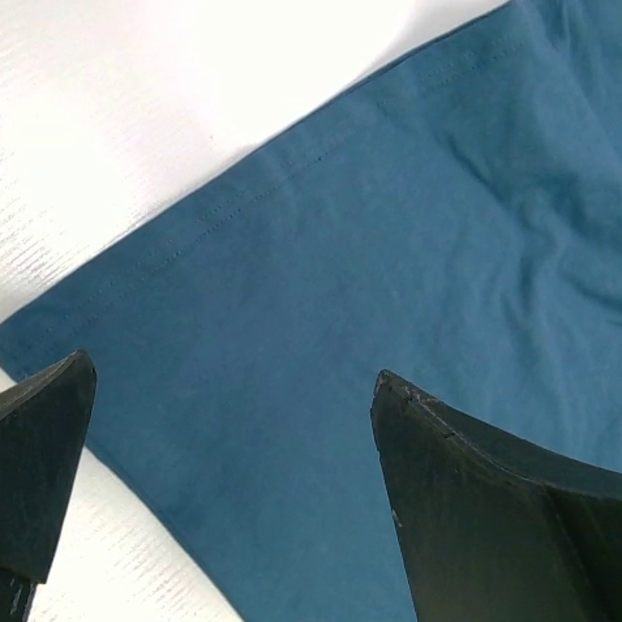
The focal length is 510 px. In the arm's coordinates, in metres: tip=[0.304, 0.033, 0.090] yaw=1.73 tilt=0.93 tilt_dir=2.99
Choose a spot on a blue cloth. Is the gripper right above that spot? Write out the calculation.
Blue cloth: at (447, 228)
Going straight down, the gripper lands at: (163, 362)
Gap right in the picture ≈ 0.152 m
Gap up in the picture ≈ 0.066 m
Picture right, in the arm's axes = (cos(yaw), sin(yaw)) = (cos(1.73), sin(1.73)) = (-0.159, 0.987)
Picture up, in the arm's axes = (-sin(yaw), cos(yaw)) = (-0.987, -0.159)
Move = gap right × picture right + gap up × picture up = 0.152 × (-0.159, 0.987) + 0.066 × (-0.987, -0.159) = (-0.089, 0.140) m
Target = tip + move = (0.304, 0.033) + (-0.089, 0.140) = (0.215, 0.173) m
Distance to move = √((-0.089)² + 0.140²) = 0.166 m
Lined up (within 0.02 m)? 0.166 ≥ 0.02, so no
